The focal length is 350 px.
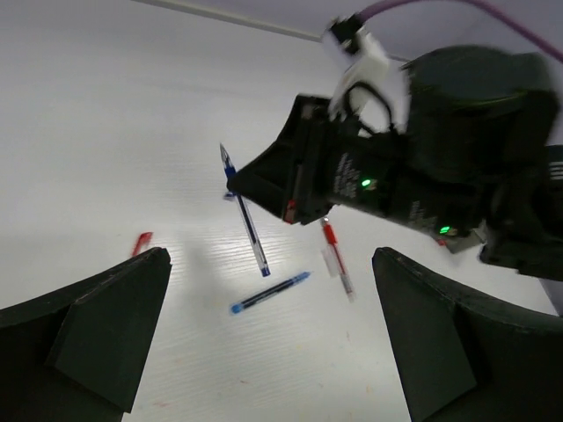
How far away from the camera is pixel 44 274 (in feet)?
1.057

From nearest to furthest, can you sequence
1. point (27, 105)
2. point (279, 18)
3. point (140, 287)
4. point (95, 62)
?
1. point (140, 287)
2. point (27, 105)
3. point (95, 62)
4. point (279, 18)

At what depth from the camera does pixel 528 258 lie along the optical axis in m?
0.194

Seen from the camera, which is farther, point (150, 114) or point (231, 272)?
point (150, 114)

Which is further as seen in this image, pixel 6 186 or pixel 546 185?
pixel 6 186

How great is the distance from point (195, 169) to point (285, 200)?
216 mm

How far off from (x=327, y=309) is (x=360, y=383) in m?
0.096

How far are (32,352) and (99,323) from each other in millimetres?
25

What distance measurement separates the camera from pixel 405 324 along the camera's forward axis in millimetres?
113

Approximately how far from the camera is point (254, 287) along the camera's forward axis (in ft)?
1.357

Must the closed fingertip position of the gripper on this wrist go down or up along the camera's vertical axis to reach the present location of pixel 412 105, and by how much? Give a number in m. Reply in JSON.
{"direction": "up", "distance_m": 0.073}

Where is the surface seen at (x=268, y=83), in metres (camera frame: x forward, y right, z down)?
(0.582, -0.026, -0.224)

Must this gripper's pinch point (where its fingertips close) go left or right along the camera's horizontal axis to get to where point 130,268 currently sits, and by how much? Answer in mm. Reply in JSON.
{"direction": "left", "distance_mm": 46}

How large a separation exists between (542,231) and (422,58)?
0.382 feet

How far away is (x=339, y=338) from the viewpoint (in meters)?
0.436

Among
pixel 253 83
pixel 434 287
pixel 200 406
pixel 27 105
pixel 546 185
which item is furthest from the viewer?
pixel 253 83

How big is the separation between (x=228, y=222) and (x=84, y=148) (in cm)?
18.5

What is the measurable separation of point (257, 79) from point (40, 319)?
0.558 metres

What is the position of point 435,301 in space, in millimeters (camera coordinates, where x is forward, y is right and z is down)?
(90, 40, 22)

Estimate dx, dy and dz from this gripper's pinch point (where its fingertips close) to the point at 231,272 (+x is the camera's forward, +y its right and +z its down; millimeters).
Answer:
(259, -56, 50)

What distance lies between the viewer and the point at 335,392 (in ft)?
1.322

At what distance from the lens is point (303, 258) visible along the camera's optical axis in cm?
46.3

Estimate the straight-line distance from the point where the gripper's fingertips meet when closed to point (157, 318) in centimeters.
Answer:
5.3

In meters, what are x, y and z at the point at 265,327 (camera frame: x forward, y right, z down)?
(0.398, -0.022, 0.129)

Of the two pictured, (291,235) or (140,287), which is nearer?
(140,287)

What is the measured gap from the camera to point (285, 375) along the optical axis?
385 millimetres

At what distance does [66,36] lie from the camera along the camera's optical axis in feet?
1.458
